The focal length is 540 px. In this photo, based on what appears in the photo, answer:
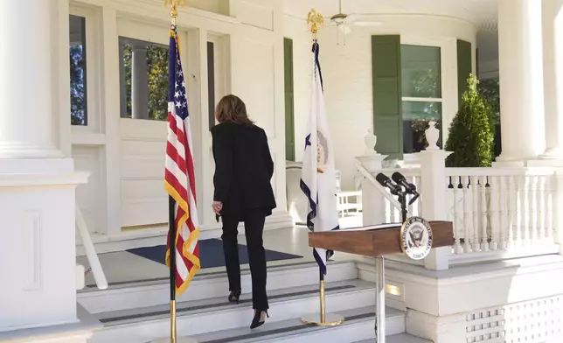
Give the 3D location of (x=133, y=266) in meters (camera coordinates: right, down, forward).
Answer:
(-1.23, 0.79, 4.47)

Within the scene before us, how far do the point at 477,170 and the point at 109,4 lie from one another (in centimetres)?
374

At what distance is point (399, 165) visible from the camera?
28.2 feet

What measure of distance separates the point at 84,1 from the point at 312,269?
127 inches

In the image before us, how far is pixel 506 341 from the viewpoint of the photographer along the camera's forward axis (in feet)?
14.8

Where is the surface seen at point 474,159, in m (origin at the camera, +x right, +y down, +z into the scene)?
(2.38, -0.15, 6.65)

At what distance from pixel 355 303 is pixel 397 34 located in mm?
5885

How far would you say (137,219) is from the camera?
18.5 feet

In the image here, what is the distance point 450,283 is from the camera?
4070 mm

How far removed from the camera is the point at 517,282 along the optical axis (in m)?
4.55

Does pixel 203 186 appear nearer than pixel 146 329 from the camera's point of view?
No

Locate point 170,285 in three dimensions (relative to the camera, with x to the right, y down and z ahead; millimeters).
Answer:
(-672, 693, 3268)

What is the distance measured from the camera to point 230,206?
3.60m

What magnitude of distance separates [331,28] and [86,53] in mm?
4761

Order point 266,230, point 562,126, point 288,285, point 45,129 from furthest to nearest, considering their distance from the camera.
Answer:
1. point 266,230
2. point 562,126
3. point 288,285
4. point 45,129

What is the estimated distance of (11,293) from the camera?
2.91 metres

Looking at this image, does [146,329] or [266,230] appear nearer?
[146,329]

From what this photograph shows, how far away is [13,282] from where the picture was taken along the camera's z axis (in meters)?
2.91

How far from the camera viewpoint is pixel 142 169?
223 inches

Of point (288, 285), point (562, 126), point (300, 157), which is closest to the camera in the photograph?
point (288, 285)

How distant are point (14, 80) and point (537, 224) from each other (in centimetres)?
452

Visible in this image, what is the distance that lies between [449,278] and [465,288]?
0.76 ft

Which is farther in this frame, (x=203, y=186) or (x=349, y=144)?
(x=349, y=144)
